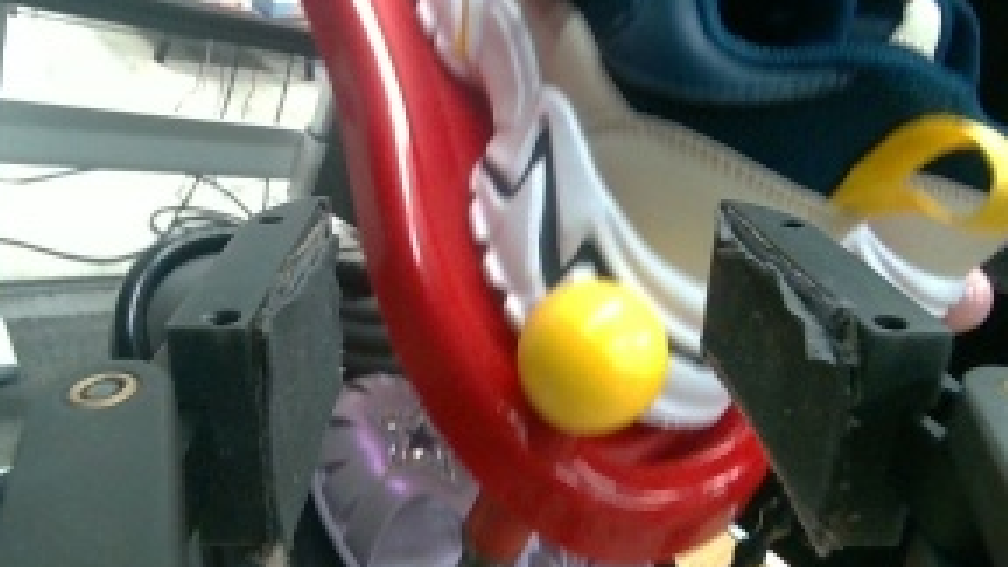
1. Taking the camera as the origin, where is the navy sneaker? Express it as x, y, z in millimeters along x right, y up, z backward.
[50, 43, -161]
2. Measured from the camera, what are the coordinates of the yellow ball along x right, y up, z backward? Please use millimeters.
[23, -15, -151]
